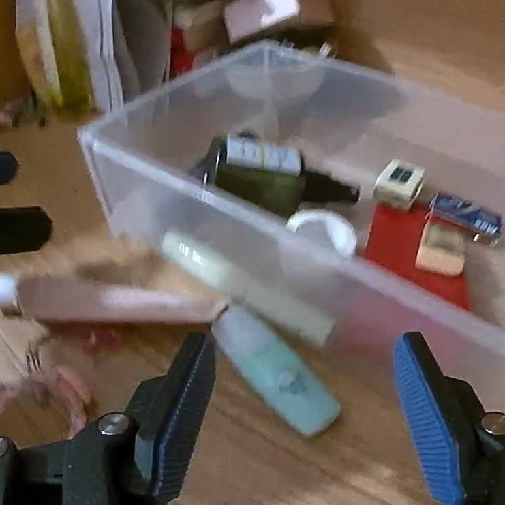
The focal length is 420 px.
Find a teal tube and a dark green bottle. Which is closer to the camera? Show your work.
Teal tube: pixel (275, 373), depth ≈ 17.5 cm
Dark green bottle: pixel (262, 182), depth ≈ 22.3 cm
Comparison: 17.5 < 22.3
Closer: teal tube
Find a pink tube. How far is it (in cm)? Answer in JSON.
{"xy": [105, 298], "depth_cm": 19.8}
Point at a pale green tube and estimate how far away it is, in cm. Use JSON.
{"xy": [241, 285], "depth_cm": 20.1}
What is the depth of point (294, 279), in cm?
16.5
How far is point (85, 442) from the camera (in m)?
0.066
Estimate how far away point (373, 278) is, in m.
0.136
